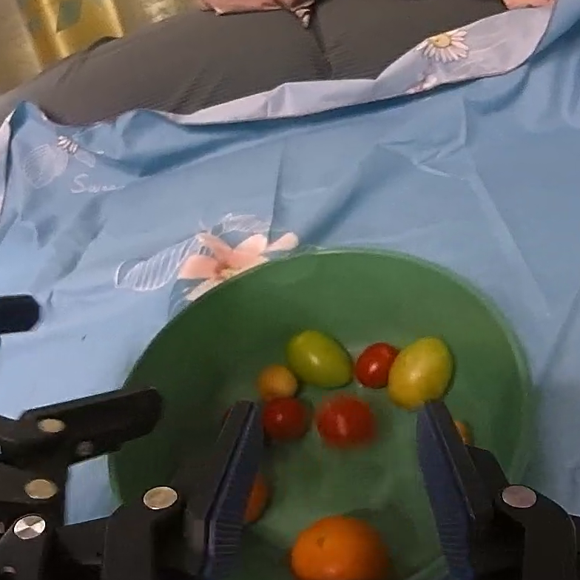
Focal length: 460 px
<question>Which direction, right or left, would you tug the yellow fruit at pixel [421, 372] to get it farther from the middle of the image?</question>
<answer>right</answer>
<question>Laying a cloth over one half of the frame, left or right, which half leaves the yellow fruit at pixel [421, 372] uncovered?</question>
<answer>left</answer>
